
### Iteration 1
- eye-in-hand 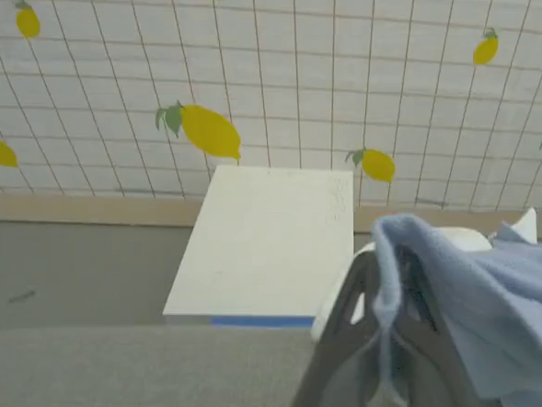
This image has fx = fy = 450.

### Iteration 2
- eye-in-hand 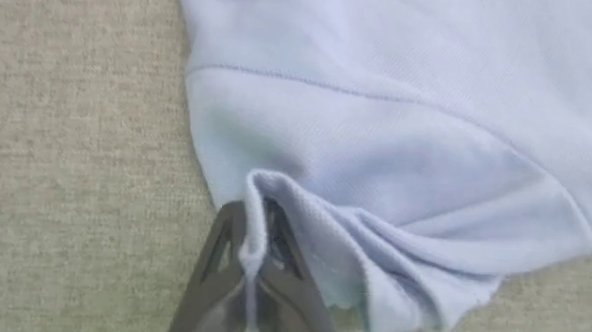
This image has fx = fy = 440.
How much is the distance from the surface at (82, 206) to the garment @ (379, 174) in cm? ~9.0 centimetres.
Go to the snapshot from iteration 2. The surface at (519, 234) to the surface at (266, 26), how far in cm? ~10.3 centimetres.
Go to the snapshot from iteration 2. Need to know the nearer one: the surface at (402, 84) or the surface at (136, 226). The surface at (136, 226).
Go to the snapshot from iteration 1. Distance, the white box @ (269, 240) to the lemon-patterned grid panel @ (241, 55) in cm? ~25.6 centimetres.
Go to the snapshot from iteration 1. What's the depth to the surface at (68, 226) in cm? ~91.0 centimetres.
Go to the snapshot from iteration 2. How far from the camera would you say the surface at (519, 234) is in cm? ~14.6 centimetres.
